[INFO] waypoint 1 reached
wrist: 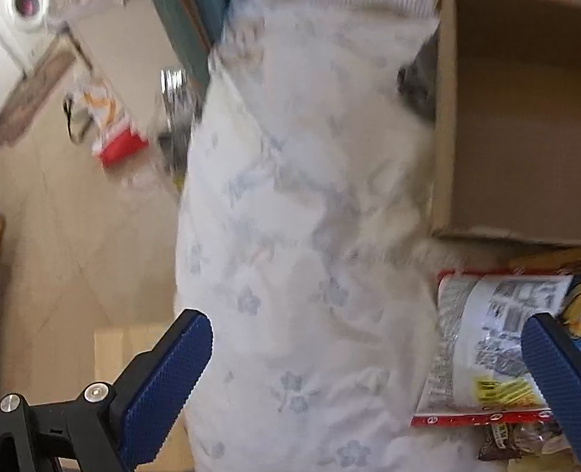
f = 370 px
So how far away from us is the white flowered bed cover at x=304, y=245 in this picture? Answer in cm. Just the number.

29.3

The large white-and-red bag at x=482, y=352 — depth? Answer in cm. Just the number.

18.2

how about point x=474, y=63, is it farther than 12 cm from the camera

yes

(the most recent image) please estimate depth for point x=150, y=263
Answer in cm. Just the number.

92.7

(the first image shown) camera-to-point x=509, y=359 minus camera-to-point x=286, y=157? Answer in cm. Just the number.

-17.4

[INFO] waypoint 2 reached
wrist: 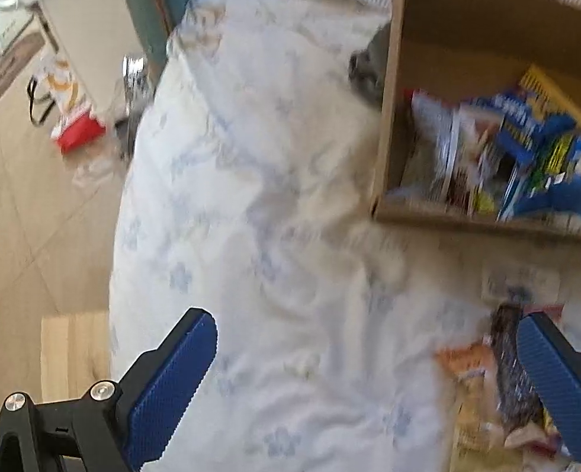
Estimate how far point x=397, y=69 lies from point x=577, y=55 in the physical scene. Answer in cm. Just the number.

21.2

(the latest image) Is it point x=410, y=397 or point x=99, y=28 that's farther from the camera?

point x=99, y=28

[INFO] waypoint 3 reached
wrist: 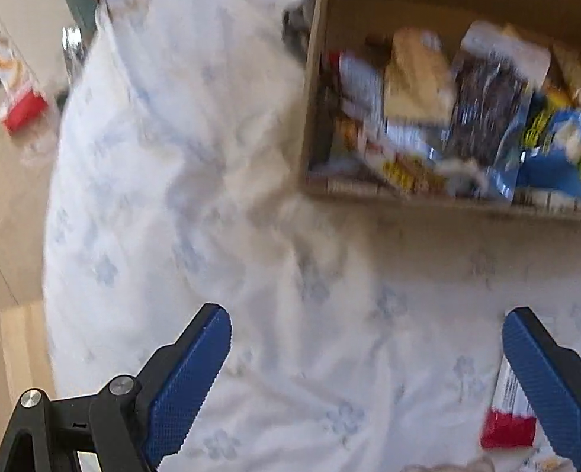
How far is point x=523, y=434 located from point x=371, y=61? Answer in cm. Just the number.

29.9

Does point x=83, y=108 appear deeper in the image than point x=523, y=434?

yes

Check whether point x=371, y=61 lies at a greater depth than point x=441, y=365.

yes

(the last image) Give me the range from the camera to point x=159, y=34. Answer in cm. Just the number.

33.1

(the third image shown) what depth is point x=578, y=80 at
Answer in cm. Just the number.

21.7

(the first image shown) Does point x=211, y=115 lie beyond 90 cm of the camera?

no

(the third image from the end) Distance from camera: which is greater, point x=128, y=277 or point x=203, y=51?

point x=128, y=277

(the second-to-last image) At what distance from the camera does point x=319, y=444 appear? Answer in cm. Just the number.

21.1

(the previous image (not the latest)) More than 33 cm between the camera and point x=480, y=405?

no

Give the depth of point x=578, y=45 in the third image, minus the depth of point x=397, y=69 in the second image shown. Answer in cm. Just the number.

4.1

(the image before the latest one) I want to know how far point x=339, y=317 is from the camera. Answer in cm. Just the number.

24.8

